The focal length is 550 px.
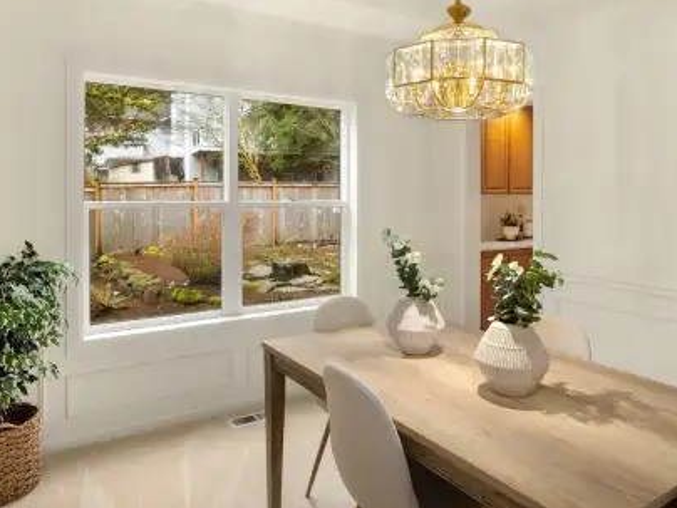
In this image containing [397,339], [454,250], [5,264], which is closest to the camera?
[397,339]

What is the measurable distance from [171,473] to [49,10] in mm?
2412

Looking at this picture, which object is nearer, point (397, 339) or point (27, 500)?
point (397, 339)

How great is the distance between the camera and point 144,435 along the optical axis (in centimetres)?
318

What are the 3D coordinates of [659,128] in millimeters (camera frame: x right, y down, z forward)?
(1773, -694, 2922)

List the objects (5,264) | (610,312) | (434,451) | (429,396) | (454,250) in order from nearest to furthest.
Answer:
1. (434,451)
2. (429,396)
3. (5,264)
4. (610,312)
5. (454,250)

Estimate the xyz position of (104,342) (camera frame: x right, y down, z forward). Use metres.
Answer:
(-1.28, 0.48, 3.10)

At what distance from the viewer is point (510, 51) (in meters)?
1.81

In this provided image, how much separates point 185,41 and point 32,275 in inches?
62.1

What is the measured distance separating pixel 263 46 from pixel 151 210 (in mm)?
1246

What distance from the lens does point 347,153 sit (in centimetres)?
391

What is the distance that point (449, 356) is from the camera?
2.13 m

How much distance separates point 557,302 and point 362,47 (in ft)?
7.23

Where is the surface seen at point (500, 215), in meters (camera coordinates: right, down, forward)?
(1.65, -0.39, 5.50)

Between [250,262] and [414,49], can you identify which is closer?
[414,49]

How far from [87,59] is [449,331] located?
2.34m

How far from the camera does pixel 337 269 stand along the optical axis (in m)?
3.98

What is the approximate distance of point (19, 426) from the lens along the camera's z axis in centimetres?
253

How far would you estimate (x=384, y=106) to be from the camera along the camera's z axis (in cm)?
391

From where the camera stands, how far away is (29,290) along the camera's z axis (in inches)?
95.1

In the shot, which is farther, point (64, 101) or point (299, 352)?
point (64, 101)

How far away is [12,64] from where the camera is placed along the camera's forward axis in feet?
9.01

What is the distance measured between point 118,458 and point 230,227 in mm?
1430
